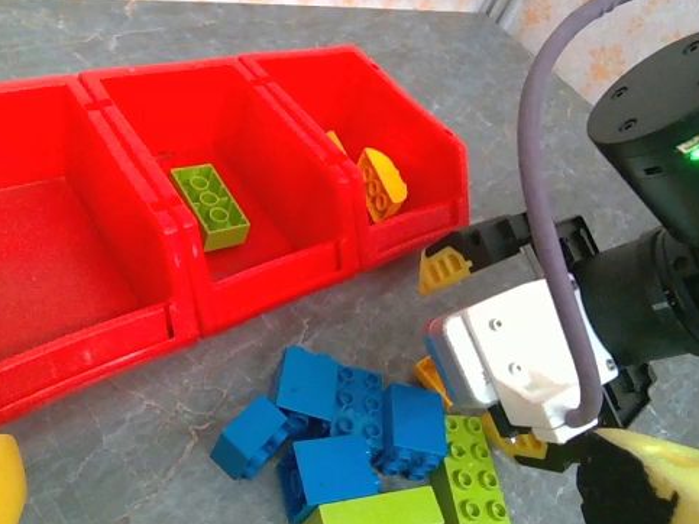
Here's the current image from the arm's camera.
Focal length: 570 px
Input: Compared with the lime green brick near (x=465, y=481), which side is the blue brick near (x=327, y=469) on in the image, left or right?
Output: left
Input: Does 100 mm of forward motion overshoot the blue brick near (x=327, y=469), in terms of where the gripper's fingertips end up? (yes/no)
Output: No
